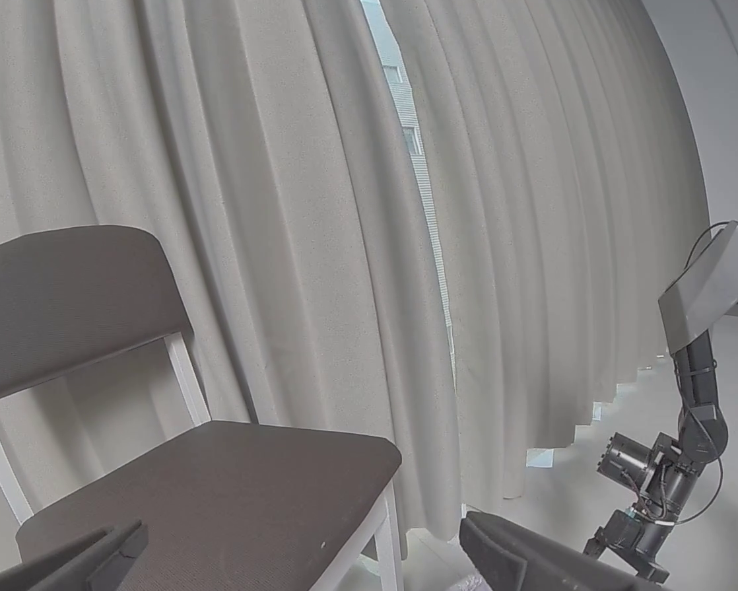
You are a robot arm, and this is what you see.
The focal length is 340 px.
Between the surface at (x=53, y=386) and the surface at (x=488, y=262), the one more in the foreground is the surface at (x=53, y=386).
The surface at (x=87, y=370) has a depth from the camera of 444 mm.
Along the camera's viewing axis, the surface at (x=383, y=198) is 621 mm out.
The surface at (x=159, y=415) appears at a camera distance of 548 mm.
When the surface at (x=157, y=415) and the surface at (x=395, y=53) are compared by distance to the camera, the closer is the surface at (x=157, y=415).
